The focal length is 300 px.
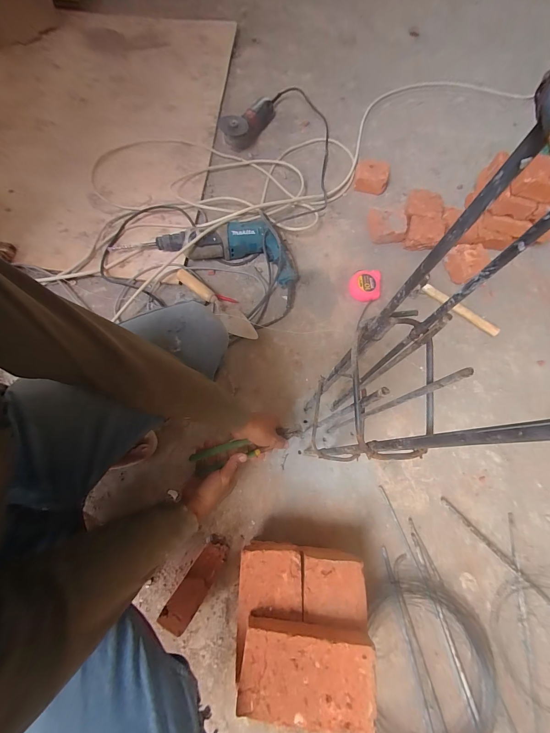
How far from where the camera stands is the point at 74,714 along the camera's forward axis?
1.053ft

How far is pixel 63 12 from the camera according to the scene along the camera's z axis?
46.55 inches

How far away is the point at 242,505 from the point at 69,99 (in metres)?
1.48

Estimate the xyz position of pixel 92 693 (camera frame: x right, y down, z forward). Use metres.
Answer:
(-0.207, 0.370, 0.335)

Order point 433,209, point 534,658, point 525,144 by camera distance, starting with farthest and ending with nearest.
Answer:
point 433,209 > point 534,658 > point 525,144

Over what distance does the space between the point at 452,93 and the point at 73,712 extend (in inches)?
72.56

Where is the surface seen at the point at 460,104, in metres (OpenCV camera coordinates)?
(0.686, -0.970, 1.097)

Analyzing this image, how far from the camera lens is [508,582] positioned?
0.63 meters

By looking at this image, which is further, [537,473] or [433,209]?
[433,209]

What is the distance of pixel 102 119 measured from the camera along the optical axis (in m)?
1.02

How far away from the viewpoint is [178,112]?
100.8 centimetres

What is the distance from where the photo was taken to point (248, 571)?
50.4 cm

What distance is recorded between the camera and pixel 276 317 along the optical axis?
81.0 cm

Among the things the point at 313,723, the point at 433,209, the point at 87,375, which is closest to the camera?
the point at 87,375

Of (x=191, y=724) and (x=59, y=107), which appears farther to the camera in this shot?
(x=59, y=107)

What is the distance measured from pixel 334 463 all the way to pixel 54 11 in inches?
79.00

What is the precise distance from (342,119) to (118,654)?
1506 mm

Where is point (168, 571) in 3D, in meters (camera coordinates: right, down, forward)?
(-0.224, 0.434, 0.627)

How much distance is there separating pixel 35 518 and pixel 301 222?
91.1cm

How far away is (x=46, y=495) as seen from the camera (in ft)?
1.34

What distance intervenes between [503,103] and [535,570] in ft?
4.95

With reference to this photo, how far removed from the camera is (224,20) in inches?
46.17

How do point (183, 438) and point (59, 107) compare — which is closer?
point (183, 438)
